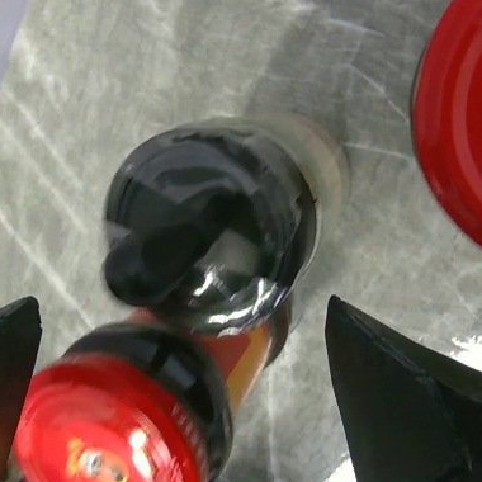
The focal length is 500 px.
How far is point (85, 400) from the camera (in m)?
0.141
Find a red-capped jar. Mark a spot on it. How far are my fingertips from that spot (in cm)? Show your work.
Where the fingertips would meet: at (179, 313), depth ≈ 14.9 cm
Red-capped jar: at (124, 436), depth ≈ 13.9 cm
Forward = object depth - fingertip depth = 13.9 - 14.9 = -1.0 cm
Right of the fingertips ≈ -1.5 cm
Down from the fingertips ≈ 3.3 cm
Distance = √(forward² + right² + down²) = √((-1.0)² + (-1.5)² + 3.3²) = 3.8 cm
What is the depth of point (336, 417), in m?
0.264
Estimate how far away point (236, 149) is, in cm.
13.2
